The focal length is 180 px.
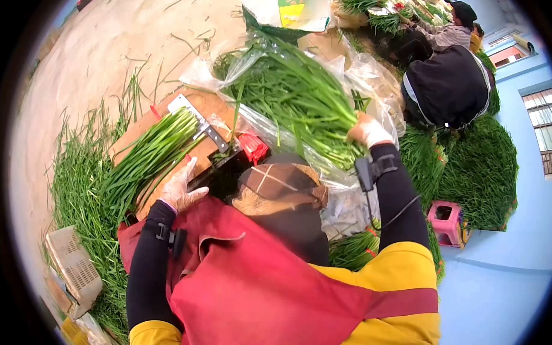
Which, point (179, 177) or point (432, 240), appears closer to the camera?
point (179, 177)

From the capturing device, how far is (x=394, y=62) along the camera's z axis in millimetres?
1087

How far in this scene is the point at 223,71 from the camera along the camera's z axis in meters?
0.546

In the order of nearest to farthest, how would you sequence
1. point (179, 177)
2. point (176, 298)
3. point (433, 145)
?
point (176, 298)
point (179, 177)
point (433, 145)

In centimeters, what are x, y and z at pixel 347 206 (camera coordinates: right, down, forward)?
(37.2, 18.0, 90.7)

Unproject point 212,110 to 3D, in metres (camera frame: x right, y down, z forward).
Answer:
(-0.209, -0.201, 0.556)

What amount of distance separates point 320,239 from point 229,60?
62.1cm

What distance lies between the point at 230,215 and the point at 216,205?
14.4 centimetres

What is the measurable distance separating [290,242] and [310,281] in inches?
7.31

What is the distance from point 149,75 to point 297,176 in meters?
1.079

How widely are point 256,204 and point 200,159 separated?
0.817ft

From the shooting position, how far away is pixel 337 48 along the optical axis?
1.008 meters

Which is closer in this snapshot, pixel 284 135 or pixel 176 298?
pixel 176 298

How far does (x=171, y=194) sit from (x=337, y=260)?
815 millimetres

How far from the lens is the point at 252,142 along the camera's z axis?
562mm

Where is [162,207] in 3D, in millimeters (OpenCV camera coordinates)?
(-248, 74, 340)

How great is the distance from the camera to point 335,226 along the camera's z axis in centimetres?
89.7

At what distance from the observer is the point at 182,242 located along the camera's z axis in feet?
1.197

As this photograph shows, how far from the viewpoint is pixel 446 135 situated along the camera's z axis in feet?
3.339

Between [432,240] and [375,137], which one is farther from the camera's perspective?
[432,240]

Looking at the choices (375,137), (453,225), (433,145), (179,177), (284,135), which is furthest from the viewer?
(433,145)

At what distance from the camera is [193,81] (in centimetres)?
45.1

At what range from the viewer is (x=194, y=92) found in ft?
1.789
